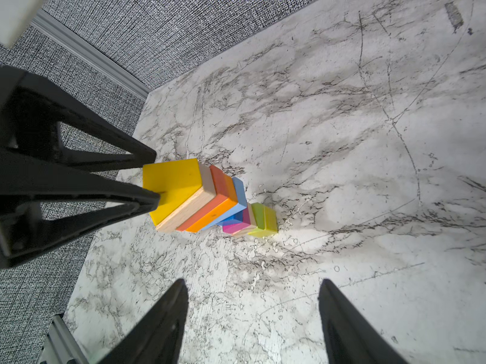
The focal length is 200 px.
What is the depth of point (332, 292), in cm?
8.1
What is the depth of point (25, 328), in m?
0.549
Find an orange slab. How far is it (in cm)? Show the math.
Position in the image: (224, 201)
Endpoints: (199, 230), (228, 176)
Size in pixels = sqrt((228 - 199)^2 + (230 - 176)^2) = 61 px
True size: about 5.6 cm
Depth = focal length * true size / size in pixels = 200 * 5.6 / 61 = 18.4 cm
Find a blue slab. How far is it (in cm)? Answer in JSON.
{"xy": [238, 185], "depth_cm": 20.3}
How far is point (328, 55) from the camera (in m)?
0.321
